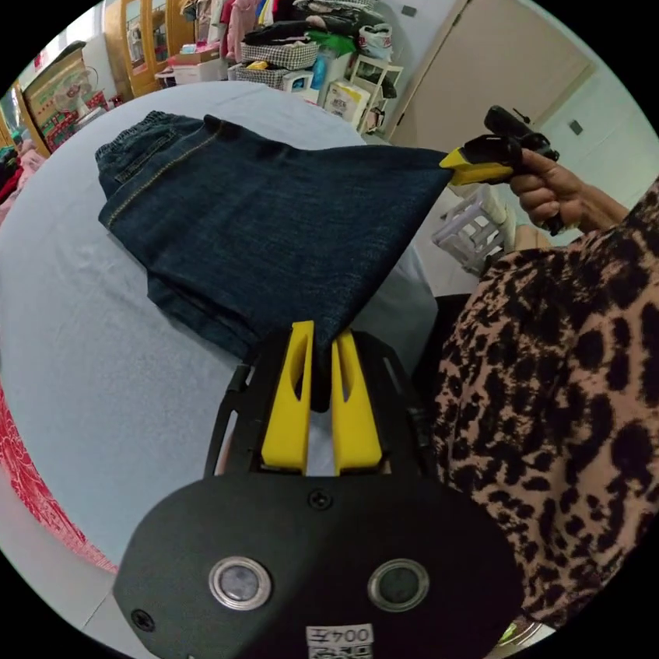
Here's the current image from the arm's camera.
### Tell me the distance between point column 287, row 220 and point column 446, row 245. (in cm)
Approximately 165.8 centimeters

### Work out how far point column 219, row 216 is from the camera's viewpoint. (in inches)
Approximately 7.4 inches

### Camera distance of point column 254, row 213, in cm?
Approximately 19.1 centimeters

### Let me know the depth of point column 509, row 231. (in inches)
Approximately 39.1 inches

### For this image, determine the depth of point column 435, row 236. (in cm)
Approximately 145.3 centimeters

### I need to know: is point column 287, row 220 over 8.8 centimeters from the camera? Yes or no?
Yes

